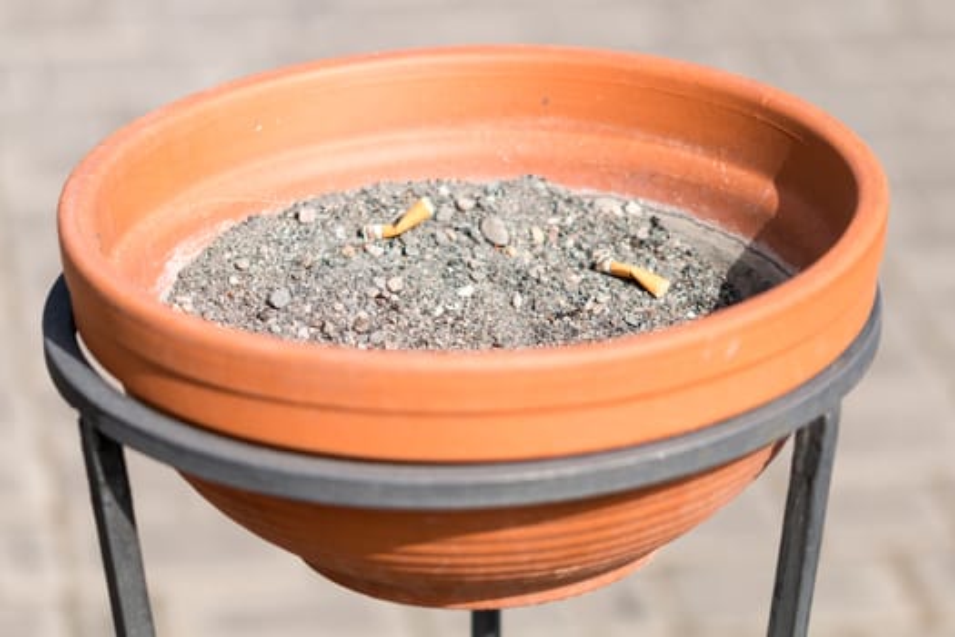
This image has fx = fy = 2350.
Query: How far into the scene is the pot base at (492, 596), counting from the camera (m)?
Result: 0.866 m.
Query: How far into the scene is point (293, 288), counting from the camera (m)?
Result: 0.910 m.
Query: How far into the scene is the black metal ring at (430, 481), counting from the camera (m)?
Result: 0.772 m.
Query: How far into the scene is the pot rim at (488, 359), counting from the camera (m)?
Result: 0.759 m.
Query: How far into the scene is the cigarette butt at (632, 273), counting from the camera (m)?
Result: 0.914 m.
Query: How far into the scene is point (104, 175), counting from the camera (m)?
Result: 0.877 m.
